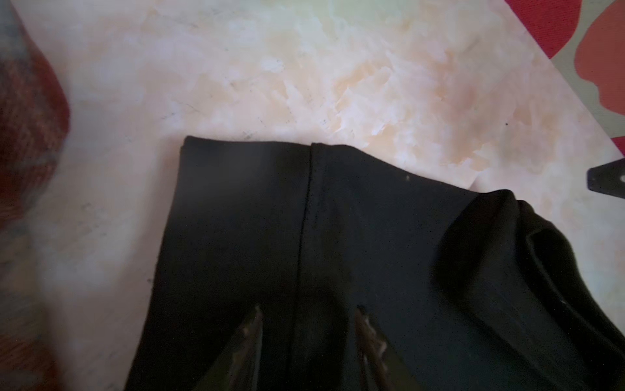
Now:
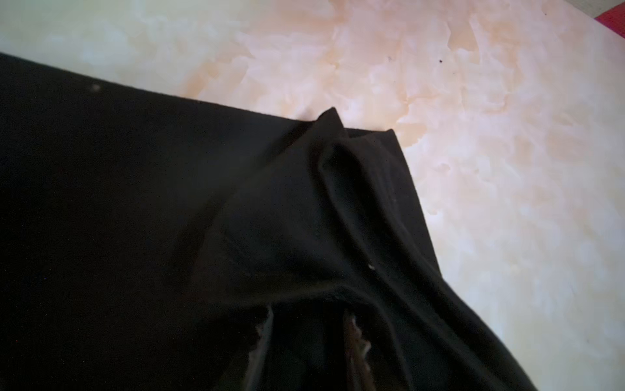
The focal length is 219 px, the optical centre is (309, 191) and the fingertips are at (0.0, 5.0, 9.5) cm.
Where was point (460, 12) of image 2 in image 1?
[524, 95]
